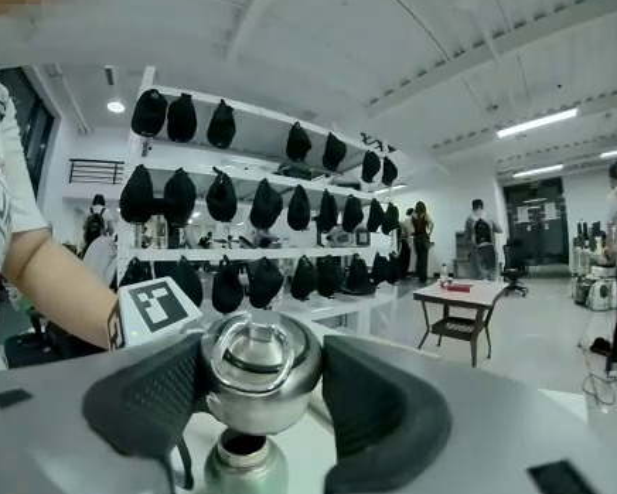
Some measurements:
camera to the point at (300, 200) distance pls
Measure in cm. Roughly 119 cm.
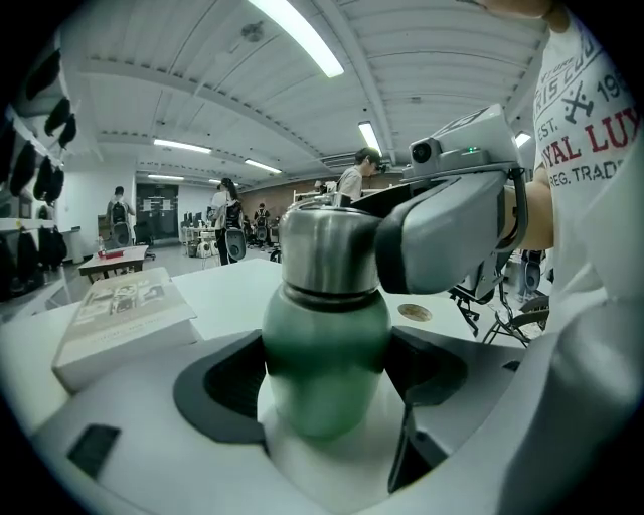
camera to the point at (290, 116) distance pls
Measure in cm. Roughly 211 cm.
